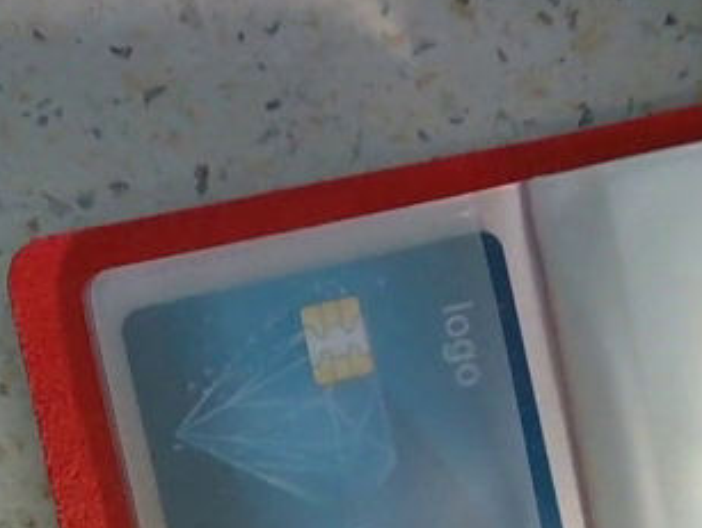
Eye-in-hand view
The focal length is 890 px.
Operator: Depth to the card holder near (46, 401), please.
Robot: 12.1 centimetres.
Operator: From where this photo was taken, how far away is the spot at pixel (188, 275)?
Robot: 12.2 centimetres.
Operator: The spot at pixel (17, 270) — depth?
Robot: 12.1 centimetres.
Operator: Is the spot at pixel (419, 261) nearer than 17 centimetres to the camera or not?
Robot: Yes.
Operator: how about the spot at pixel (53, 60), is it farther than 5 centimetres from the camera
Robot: Yes.
